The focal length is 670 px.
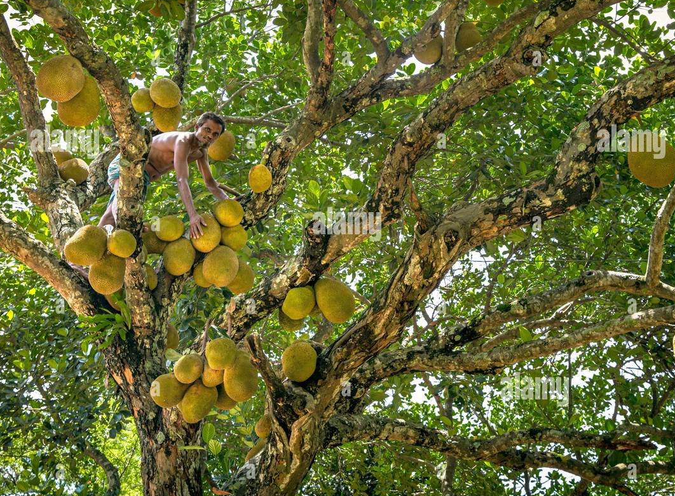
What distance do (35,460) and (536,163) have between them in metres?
3.50

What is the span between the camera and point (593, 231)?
16.6 ft

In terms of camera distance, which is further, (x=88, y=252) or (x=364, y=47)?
(x=364, y=47)

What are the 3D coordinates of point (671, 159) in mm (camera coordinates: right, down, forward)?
(1395, -372, 2777)

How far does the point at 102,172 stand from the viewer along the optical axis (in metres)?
3.79

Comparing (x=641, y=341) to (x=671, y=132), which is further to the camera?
(x=671, y=132)

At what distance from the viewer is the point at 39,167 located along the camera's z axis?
333cm

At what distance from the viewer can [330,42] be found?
9.67 ft

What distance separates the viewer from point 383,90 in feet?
11.3

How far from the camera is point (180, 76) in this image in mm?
3556

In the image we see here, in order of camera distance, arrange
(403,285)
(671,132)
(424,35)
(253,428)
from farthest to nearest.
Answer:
(671,132), (253,428), (424,35), (403,285)

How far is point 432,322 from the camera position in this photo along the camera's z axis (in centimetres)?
456

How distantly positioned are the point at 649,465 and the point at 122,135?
8.57 feet

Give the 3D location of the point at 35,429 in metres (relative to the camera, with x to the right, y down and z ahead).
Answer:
(-2.55, 1.54, 5.67)

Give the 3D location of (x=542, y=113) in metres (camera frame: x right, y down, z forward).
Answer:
(1.39, -0.91, 4.52)

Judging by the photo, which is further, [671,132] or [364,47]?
[671,132]

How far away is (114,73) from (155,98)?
1.42 feet

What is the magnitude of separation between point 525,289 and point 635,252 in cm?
113

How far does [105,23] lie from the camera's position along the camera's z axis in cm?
470

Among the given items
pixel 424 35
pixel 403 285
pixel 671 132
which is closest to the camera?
pixel 403 285

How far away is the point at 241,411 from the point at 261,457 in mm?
458

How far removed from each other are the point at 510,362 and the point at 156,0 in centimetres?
219

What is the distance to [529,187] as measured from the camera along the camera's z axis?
7.93 ft
